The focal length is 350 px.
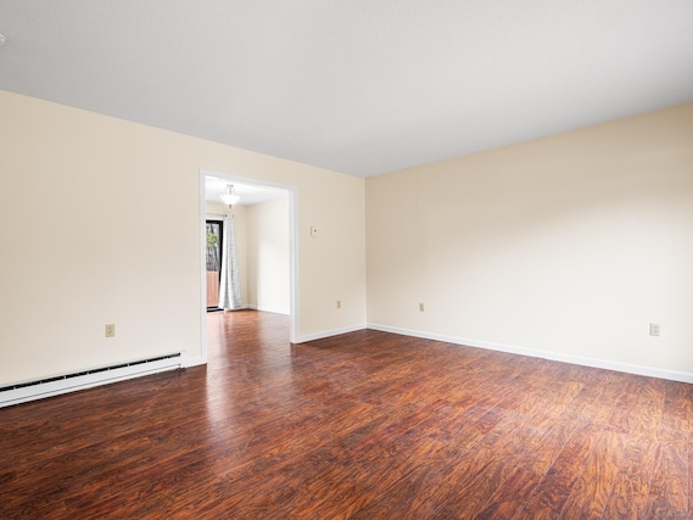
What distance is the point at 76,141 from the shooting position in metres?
2.85

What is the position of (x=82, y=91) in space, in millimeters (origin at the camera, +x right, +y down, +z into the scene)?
(-2011, -1276, 2551)

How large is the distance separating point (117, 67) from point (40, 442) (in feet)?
7.94

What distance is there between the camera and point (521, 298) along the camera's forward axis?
4.00 metres

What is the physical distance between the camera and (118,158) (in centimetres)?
308

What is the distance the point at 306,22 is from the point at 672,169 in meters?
3.35

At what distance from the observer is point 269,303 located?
24.7ft

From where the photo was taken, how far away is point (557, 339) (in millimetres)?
3765

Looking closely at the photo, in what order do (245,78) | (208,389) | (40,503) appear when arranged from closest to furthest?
(40,503), (245,78), (208,389)

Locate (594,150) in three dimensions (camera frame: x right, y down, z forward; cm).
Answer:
(244, -108, 351)

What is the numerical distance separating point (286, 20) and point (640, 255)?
356cm

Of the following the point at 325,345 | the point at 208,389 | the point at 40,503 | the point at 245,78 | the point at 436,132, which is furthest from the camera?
the point at 325,345

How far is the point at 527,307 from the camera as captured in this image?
13.0 feet

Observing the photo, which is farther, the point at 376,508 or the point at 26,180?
the point at 26,180

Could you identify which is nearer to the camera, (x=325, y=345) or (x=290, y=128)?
(x=290, y=128)

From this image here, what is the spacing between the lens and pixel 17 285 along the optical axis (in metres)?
2.57

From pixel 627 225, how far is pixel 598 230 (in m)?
0.22

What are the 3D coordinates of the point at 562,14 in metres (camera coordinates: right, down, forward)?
(1.13, -1.30, 1.87)

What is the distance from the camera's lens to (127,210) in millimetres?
3128

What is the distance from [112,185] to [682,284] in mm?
5089

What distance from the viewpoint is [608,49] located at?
2199 mm

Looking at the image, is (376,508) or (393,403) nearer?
(376,508)

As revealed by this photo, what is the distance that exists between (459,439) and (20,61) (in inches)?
144
